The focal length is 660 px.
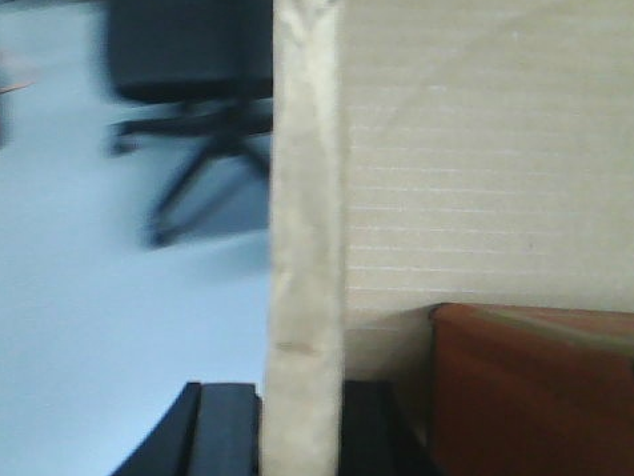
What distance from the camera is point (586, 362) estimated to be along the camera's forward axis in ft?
0.558

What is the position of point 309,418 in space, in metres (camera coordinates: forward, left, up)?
(0.087, 0.001, -0.024)

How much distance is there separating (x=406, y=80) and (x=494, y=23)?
0.141ft

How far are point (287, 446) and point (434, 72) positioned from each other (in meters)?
0.213

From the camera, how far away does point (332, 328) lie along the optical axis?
0.089 metres

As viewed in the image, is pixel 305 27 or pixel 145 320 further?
pixel 145 320

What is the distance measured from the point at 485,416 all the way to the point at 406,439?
0.479ft

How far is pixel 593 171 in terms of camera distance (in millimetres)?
281

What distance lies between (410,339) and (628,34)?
0.155m

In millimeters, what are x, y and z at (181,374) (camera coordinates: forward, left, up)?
(1214, 251, -253)

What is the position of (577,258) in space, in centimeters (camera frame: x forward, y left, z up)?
(27.8, -10.6, -0.8)

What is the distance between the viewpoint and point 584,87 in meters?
0.281

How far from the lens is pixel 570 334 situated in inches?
7.31

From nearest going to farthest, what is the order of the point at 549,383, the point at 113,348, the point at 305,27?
the point at 305,27
the point at 549,383
the point at 113,348

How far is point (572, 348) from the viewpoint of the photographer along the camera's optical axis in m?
0.177

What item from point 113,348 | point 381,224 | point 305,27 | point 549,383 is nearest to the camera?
point 305,27

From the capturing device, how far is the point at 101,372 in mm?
1218

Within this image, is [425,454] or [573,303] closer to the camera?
[425,454]

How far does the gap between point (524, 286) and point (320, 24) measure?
0.211 metres

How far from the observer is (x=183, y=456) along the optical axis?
0.089 m

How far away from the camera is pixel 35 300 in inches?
51.23

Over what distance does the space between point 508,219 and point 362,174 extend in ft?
0.205
